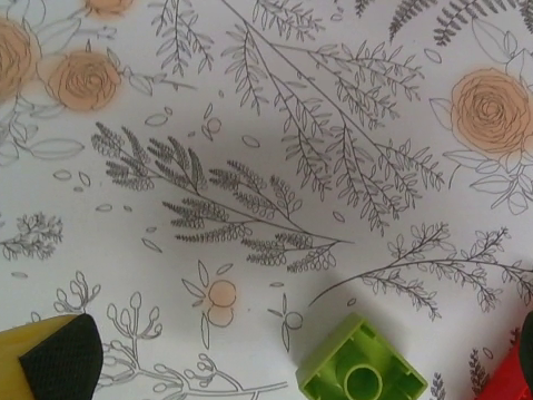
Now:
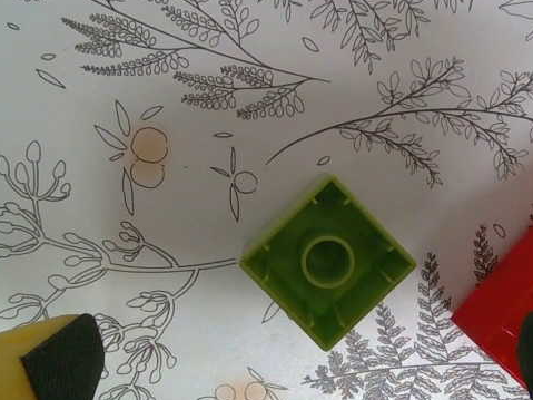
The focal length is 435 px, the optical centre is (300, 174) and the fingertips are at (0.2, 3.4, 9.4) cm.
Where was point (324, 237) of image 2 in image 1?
[359, 365]
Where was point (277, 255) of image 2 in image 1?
[324, 380]
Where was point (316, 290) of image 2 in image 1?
out of view
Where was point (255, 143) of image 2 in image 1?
[300, 290]
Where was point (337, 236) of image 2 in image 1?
[369, 363]
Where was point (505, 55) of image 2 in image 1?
[478, 219]
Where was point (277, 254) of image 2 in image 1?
[324, 379]
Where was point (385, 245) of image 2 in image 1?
[404, 370]
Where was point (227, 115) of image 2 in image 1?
[280, 269]
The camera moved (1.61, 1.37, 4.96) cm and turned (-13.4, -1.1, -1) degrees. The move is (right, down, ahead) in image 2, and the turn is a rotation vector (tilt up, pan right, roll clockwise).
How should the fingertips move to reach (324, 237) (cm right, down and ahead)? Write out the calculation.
Match in image 1: (359, 365)
Lens distortion: small
Without the rotation = (359, 365) rotated by (13.4, 1.1, 1) degrees = (361, 254)
Disparity in x = 361 - 324 = 37 px
Pixels from centre = 361 - 300 = 61 px
Depth = (focal length × move right - pixels from centre × move ahead) / disparity = (435 × 1.61 - 61 × 4.96) / 37 = (700.35 - 302.56) / 37 = 397.79 / 37 = 10.8 cm
Right of the camera = (x - centre x) × depth / focal length = (324 - 300) × 10.8 / 435 = 0.6 cm
Down from the camera = (y - centre y) × depth / focal length = (237 - 174) × 10.8 / 435 = 1.6 cm
From the fingertips = (right, down, depth) - fingertips = (0.6, 1.6, 10.8) - (0.2, 3.4, 9.4) = (0.4, -1.8, 1.4) cm
Between the fingers? no
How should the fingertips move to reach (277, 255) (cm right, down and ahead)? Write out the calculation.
Match in image 1: (324, 380)
Lens distortion: small
Without the rotation = (324, 380) rotated by (13.4, 1.1, 1) degrees = (328, 267)
Disparity in x = 328 - 277 = 51 px
Pixels from centre = 328 - 300 = 28 px
Depth = (focal length × move right - pixels from centre × move ahead) / disparity = (435 × 1.61 - 28 × 4.96) / 51 = (700.35 - 138.88) / 51 = 561.47 / 51 = 11.0 cm
Right of the camera = (x - centre x) × depth / focal length = (277 - 300) × 11.0 / 435 = -0.6 cm
Down from the camera = (y - centre y) × depth / focal length = (255 - 174) × 11.0 / 435 = 2.0 cm
From the fingertips = (right, down, depth) - fingertips = (-0.6, 2.0, 11.0) - (0.2, 3.4, 9.4) = (-0.8, -1.4, 1.6) cm
Between the fingers? no
